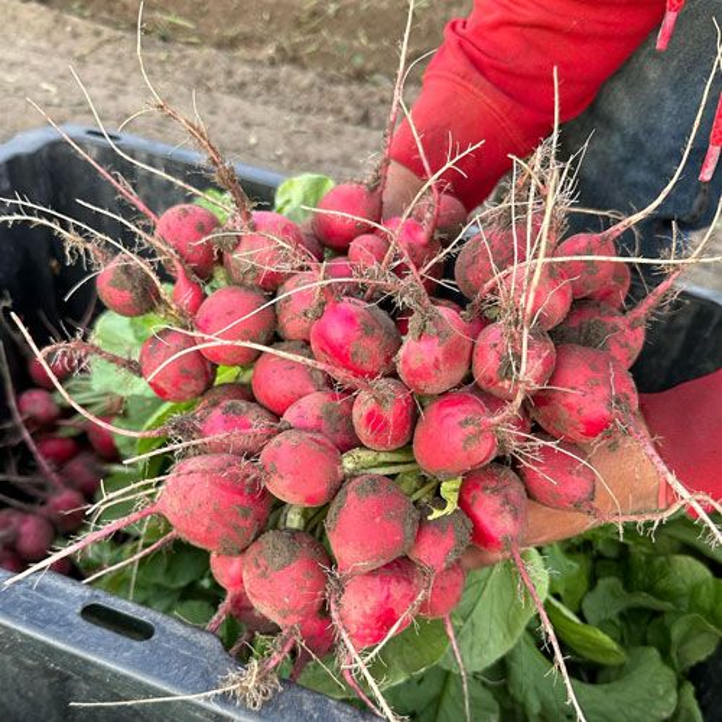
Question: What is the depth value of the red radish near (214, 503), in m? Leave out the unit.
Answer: 0.529

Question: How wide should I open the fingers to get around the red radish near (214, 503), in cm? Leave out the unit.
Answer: 4.1

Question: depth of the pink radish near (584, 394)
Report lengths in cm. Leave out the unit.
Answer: 52.4

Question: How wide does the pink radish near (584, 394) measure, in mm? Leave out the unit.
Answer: 43

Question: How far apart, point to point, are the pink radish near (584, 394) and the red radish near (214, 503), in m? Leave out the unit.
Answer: 0.162

